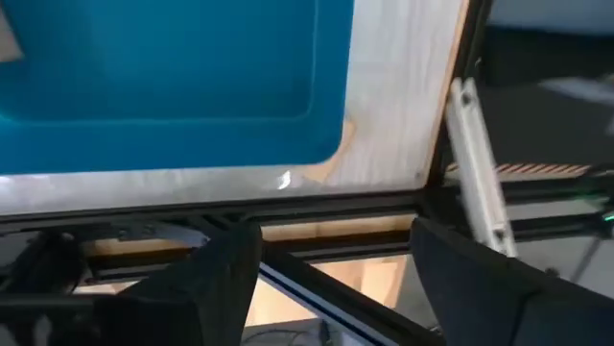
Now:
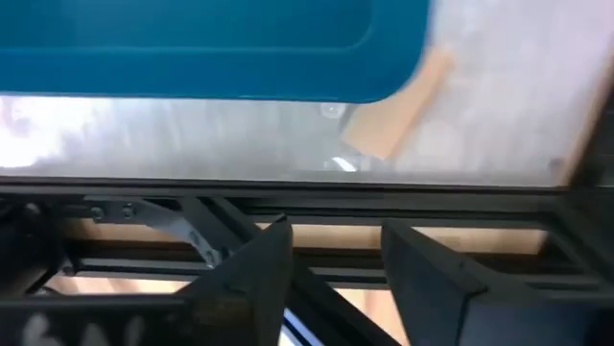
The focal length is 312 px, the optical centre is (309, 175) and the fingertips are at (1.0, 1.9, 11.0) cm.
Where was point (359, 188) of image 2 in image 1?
[306, 200]
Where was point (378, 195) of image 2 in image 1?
[319, 203]
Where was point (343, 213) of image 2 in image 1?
[299, 216]
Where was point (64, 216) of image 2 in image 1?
[92, 239]
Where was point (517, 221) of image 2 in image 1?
[400, 211]
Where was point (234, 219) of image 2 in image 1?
[229, 227]
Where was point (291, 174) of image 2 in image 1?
[261, 193]
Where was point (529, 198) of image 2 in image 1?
[405, 197]
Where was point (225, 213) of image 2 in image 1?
[222, 224]
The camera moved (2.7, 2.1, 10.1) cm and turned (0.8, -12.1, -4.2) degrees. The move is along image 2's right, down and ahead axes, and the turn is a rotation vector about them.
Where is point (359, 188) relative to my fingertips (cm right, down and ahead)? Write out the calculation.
In image 1: (306, 200)
Lens distortion: small, but there's too little parallax to triangulate reliably
Depth ~ 19.1 cm
Right of the camera = (x - centre x) * depth / focal length = (359 - 309) * 19.1 / 312 = 3.1 cm
Down from the camera = (y - centre y) * depth / focal length = (188 - 175) * 19.1 / 312 = 0.8 cm
From the fingertips = (right, down, depth) - fingertips = (3.1, 0.8, 19.1) - (1.0, 1.9, 11.0) = (2.1, -1.1, 8.1) cm
Is that point where the fingertips would close? no
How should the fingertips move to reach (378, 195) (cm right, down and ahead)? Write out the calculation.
In image 1: (319, 203)
Lens distortion: small
Corrected for the turn = (319, 203) rotated by (-0.8, 12.1, 4.2) degrees = (384, 211)
Disparity in y = 211 - 195 = 16 px
Pixels from centre = 211 - 175 = 36 px
Depth = (focal length * move down - pixels from centre * move ahead) / disparity = (312 * 2.1 - 36 * 10.1) / 16 = (655.2 - 363.6) / 16 = 291.6 / 16 = 18.2 cm
Right of the camera = (x - centre x) * depth / focal length = (378 - 309) * 18.2 / 312 = 4.0 cm
Down from the camera = (y - centre y) * depth / focal length = (195 - 175) * 18.2 / 312 = 1.2 cm
From the fingertips = (right, down, depth) - fingertips = (4.0, 1.2, 18.2) - (1.0, 1.9, 11.0) = (3.0, -0.7, 7.2) cm
Is that point where the fingertips would close? no
